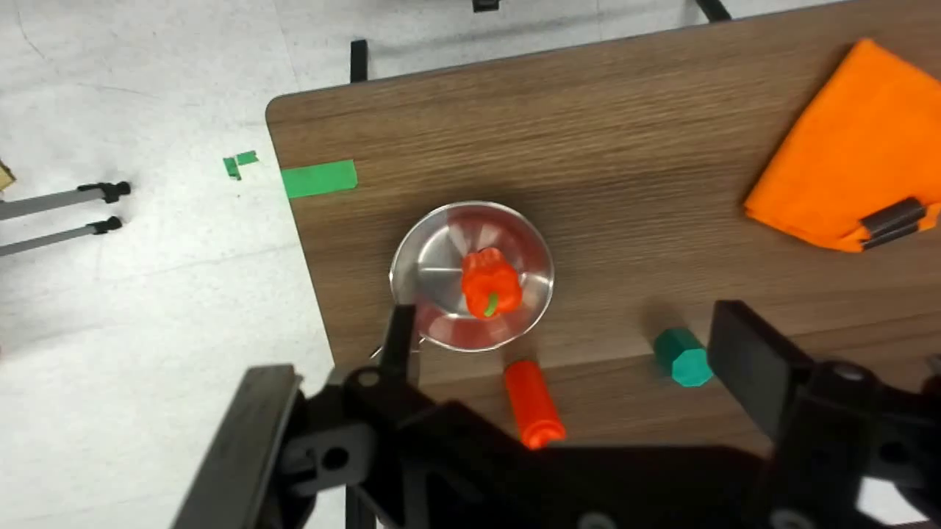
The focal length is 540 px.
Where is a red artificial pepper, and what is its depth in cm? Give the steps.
Pixel: (491, 287)
Edges: (480, 251), (500, 313)
Size in pixels = sqrt((500 - 480)**2 + (313 - 251)**2) = 65 px
Real size ~ 5.5 cm
Depth = focal length * real size / size in pixels = 540 * 5.5 / 65 = 45.7 cm
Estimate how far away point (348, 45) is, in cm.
103.2
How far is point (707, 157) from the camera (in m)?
0.443
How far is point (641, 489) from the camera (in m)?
0.086
